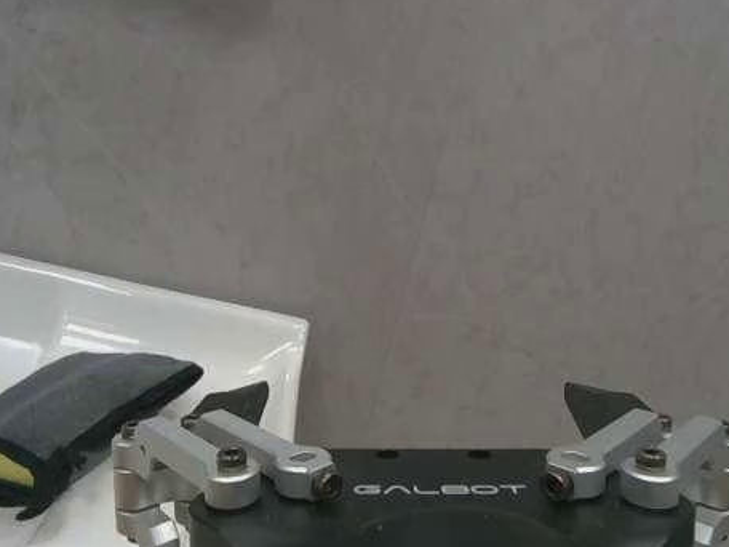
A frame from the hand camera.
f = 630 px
The distance between the camera and the towel located at [61, 423] comes out to 40.4 cm.
The spot at pixel [226, 272] sits 60.5 cm from the camera.
The distance from the spot at pixel [355, 250] to the towel located at [61, 423] is 30.0 cm.
